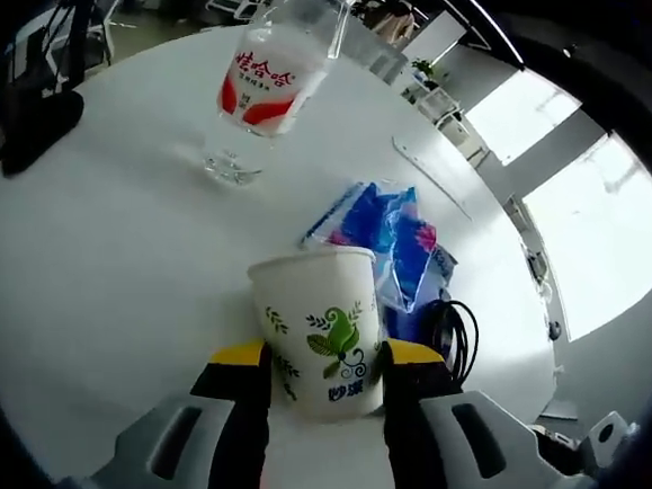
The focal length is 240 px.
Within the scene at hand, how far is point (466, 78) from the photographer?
3422 mm

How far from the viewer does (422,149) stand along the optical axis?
1.724 feet

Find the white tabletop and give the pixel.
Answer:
(107,264)

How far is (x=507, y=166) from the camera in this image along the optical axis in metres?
2.408

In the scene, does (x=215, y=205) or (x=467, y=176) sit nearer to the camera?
(x=215, y=205)

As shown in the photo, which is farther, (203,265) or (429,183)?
(429,183)

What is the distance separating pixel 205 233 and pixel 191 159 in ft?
0.223

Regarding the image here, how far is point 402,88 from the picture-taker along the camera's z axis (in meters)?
2.668

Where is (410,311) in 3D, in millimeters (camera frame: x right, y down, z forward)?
(65, 52, 171)

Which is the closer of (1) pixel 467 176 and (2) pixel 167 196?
(2) pixel 167 196

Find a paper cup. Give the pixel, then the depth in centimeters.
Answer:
[320, 329], 9.5 centimeters

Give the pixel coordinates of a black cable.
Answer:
(460,337)

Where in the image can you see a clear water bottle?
[270, 82]

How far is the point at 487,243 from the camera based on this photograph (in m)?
0.516

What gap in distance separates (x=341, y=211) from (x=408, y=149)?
1.080 ft

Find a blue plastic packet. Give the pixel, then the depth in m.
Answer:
(392,236), 0.186 m

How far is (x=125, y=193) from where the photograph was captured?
11.6 cm

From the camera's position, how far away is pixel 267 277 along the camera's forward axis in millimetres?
100

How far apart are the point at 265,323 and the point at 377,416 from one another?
0.418 feet

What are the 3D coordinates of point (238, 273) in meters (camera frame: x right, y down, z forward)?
(-0.057, 0.019, 0.146)

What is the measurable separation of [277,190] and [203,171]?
6.5cm

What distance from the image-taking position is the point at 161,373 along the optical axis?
9.1 centimetres
